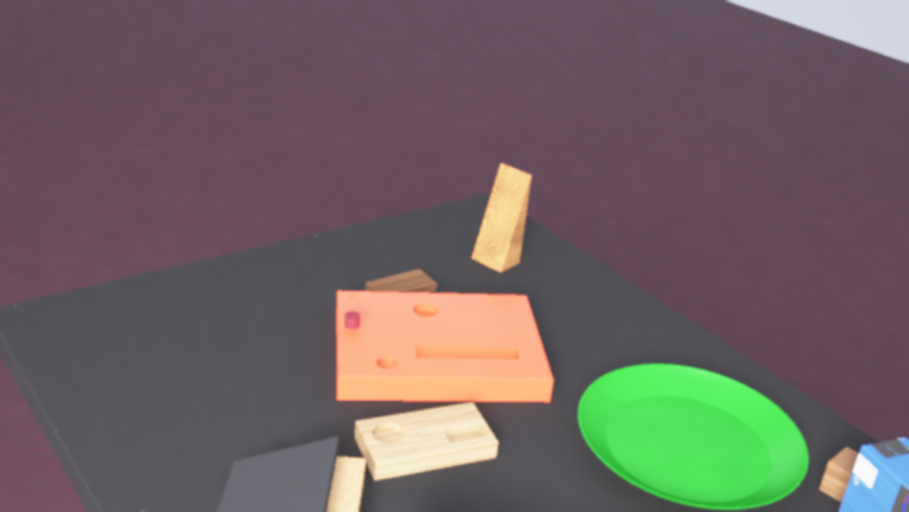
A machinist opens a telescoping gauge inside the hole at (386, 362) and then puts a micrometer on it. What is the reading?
19 mm
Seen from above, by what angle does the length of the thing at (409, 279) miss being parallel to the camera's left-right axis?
35°
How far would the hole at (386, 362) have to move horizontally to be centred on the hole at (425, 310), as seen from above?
99 mm
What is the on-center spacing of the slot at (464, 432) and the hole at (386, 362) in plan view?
107 mm
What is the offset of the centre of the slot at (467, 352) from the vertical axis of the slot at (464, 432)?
107 mm
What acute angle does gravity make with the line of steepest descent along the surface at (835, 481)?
0°
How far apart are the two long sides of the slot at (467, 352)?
19 mm
